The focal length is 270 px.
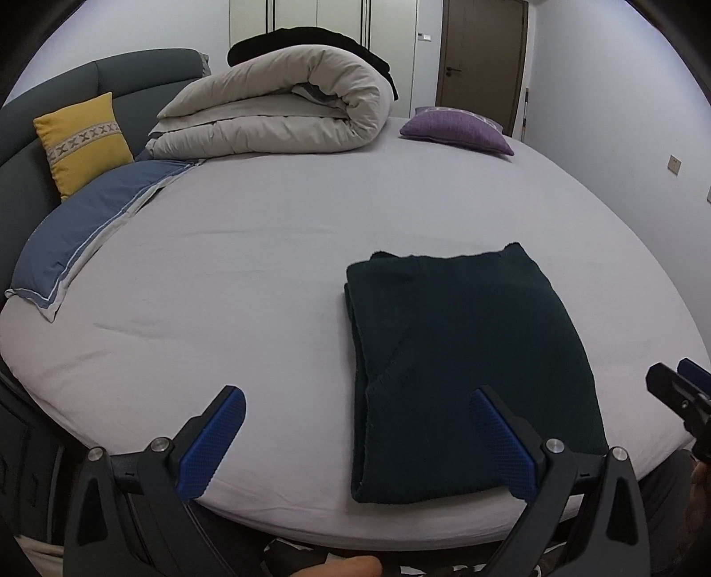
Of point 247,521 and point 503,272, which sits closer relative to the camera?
point 247,521

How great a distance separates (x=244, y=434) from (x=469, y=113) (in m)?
1.228

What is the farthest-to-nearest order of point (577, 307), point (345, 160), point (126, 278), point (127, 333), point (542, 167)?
1. point (542, 167)
2. point (345, 160)
3. point (126, 278)
4. point (577, 307)
5. point (127, 333)

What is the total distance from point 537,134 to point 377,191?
277.8cm

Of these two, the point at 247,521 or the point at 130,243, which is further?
the point at 130,243

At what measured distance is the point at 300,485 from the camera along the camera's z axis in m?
0.174

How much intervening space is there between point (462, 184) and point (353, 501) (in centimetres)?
64.6

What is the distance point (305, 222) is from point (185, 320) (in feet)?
0.808

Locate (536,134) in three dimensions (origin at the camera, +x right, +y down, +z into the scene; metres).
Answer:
(1.887, -1.802, 1.955)

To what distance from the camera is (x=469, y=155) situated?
0.771m

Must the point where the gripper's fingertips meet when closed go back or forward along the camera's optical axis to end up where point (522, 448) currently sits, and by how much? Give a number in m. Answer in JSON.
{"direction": "back", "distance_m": 0.065}

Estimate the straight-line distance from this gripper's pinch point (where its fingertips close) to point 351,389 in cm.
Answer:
11.1

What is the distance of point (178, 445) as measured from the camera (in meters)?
0.064

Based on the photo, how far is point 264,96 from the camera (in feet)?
2.215

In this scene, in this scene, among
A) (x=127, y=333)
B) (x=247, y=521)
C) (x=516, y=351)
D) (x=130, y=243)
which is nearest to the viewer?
(x=247, y=521)

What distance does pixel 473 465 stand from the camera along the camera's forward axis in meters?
0.147

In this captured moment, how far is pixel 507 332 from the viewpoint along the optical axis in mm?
222

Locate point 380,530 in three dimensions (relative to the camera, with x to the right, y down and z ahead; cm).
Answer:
(1.8, 16.7, 15.0)

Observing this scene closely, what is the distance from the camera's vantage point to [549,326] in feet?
0.720

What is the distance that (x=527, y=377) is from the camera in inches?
7.49

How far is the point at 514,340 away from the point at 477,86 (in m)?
3.286

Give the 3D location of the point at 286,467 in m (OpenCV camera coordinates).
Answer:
(-0.055, 0.129, 0.184)

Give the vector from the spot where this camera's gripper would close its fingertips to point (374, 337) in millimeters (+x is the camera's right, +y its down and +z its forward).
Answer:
(15, -9, 86)

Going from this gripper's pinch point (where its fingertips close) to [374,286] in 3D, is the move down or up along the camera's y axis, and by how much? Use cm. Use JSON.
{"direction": "up", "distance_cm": 5.3}

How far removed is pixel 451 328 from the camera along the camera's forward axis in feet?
0.763

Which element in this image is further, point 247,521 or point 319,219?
point 319,219

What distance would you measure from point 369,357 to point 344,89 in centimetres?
75.8
